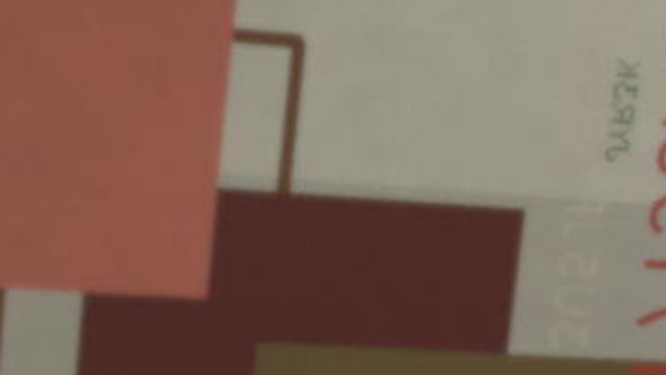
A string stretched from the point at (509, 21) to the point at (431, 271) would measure 3 cm.
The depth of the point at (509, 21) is 30 cm.
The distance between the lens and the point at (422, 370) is 31 cm.
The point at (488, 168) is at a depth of 30 cm.
